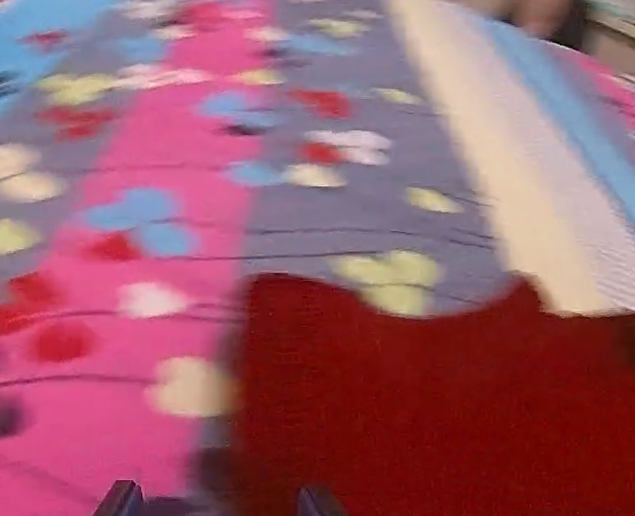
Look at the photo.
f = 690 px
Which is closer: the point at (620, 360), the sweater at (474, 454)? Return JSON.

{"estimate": "sweater at (474, 454)"}

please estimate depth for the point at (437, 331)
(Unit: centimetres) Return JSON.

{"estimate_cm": 38.3}

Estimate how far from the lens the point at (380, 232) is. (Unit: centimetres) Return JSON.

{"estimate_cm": 50.8}

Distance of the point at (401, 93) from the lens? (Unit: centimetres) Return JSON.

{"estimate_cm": 78.1}

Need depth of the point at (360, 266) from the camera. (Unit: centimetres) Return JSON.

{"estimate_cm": 46.4}

